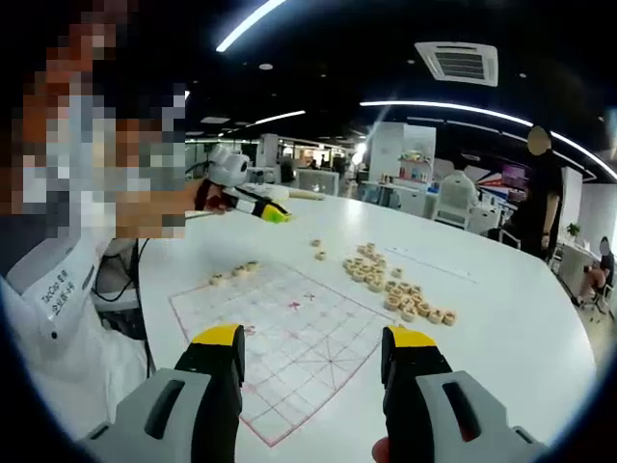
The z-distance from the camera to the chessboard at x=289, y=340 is 23.9 centimetres.
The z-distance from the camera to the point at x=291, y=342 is 23.5 centimetres.
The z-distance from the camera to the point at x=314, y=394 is 16.3 centimetres.
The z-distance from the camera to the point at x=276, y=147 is 510.3 centimetres.
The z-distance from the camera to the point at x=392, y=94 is 301.4 centimetres.
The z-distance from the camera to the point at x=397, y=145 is 445.2 centimetres.
